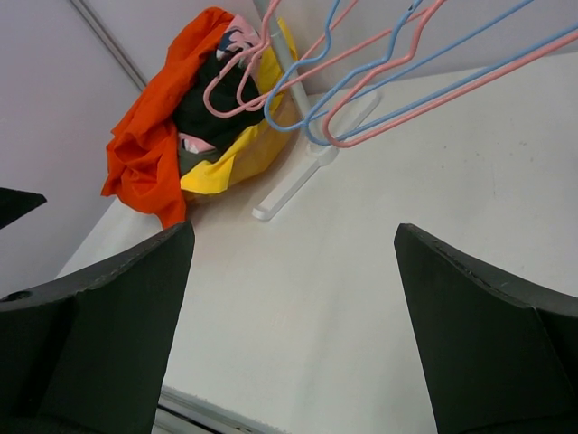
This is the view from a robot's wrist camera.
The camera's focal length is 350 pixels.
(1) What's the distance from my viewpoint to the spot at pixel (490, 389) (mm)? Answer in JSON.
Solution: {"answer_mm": 82}
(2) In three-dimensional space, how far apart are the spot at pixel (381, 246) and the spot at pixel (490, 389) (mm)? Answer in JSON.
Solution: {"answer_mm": 376}
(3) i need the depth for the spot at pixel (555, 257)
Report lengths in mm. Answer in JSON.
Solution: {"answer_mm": 354}
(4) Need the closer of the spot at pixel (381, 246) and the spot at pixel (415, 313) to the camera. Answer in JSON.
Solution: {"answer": "spot at pixel (415, 313)"}
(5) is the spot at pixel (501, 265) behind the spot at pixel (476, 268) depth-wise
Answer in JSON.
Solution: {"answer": true}
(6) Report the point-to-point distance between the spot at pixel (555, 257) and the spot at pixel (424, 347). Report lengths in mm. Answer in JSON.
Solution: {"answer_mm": 323}
